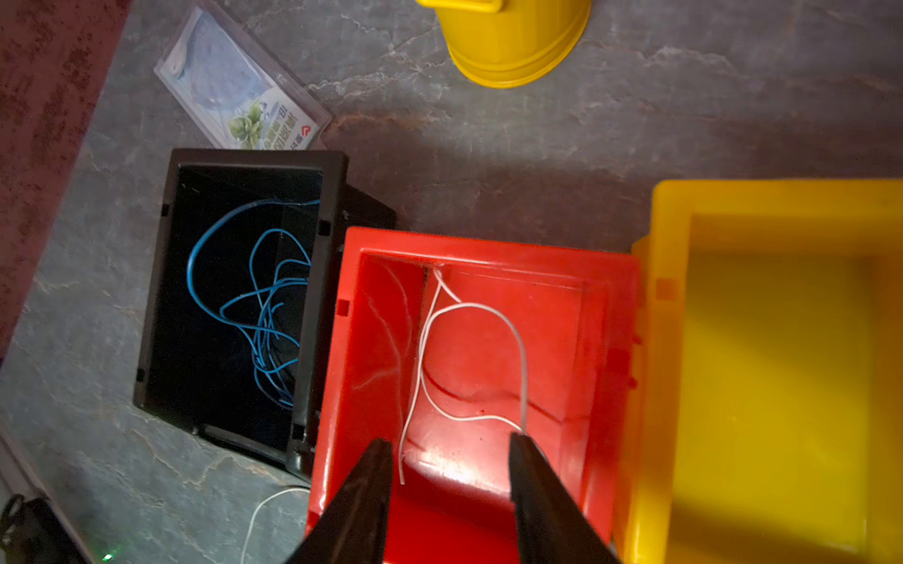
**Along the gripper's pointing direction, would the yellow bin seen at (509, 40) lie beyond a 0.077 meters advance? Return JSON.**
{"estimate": true}

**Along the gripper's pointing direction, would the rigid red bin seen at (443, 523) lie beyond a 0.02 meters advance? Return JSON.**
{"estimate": true}

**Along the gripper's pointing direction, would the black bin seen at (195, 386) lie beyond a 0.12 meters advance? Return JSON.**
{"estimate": false}

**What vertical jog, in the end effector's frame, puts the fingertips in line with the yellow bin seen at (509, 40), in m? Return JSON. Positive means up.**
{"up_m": 0.117}

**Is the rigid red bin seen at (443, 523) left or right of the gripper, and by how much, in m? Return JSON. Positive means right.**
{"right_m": -0.002}

